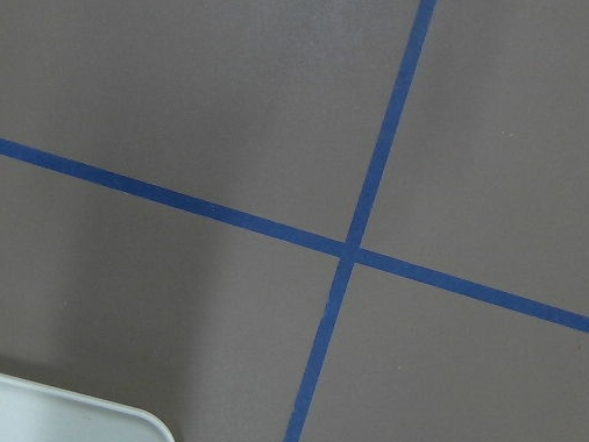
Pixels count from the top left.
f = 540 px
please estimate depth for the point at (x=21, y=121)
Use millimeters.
336mm.

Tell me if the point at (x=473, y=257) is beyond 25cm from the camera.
Yes.

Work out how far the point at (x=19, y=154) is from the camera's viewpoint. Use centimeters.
33.6cm.

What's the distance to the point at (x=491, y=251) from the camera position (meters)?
0.359m.

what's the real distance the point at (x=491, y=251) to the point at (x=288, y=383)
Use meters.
0.159m.

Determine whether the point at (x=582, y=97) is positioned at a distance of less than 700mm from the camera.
Yes.

